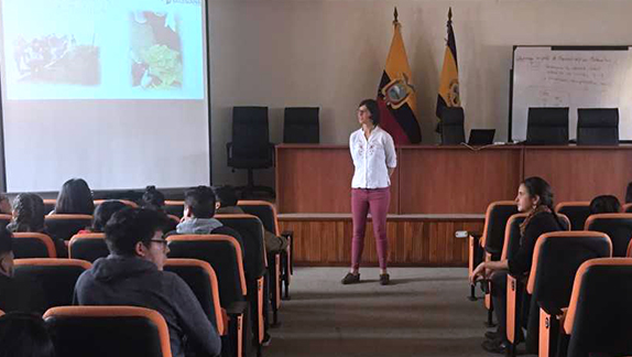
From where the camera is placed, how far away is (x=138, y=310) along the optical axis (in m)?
2.20

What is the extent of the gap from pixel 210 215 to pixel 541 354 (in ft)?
6.50

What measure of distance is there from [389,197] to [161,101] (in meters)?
2.97

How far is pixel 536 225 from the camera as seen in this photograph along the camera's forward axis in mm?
4079

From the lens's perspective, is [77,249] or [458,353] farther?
[458,353]

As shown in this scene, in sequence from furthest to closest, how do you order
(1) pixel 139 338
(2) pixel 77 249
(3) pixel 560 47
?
(3) pixel 560 47 > (2) pixel 77 249 > (1) pixel 139 338

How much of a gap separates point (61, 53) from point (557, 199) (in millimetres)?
5237

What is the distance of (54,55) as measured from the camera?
7.68m

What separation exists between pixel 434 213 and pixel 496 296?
2650 millimetres

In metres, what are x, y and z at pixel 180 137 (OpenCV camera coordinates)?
(-1.50, -0.45, 8.38)

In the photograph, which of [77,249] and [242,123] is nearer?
[77,249]

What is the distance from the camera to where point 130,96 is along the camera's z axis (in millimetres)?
8110

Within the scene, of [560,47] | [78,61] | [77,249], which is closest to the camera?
[77,249]

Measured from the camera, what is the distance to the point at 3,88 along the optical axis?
7563 mm

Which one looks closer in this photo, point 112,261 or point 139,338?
point 139,338

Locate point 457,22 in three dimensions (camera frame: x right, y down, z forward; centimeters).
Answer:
(203, -223, 1061)

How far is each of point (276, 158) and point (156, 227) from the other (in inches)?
180

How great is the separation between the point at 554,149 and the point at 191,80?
3.98m

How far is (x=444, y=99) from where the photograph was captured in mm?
10158

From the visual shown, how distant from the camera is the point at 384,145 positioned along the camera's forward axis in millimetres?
6495

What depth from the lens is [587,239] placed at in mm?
3582

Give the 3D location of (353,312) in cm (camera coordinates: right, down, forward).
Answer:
(28, 99, 544)

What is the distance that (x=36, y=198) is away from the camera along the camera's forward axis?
4.26m
